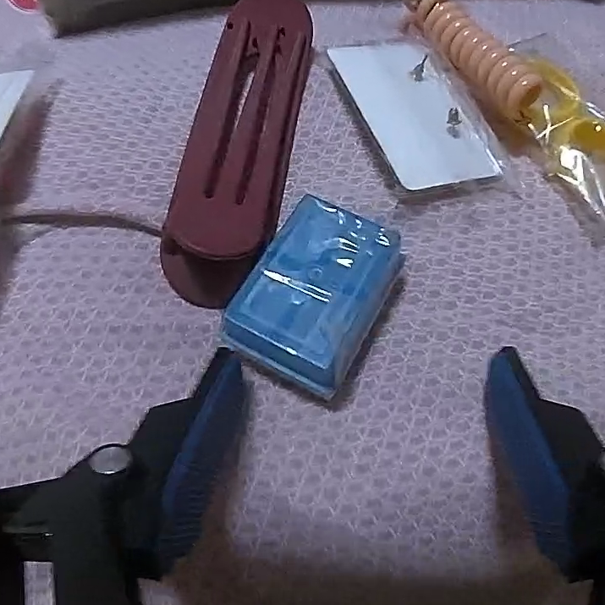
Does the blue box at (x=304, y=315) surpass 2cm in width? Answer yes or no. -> Yes.
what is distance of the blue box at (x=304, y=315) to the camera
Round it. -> Approximately 12cm.
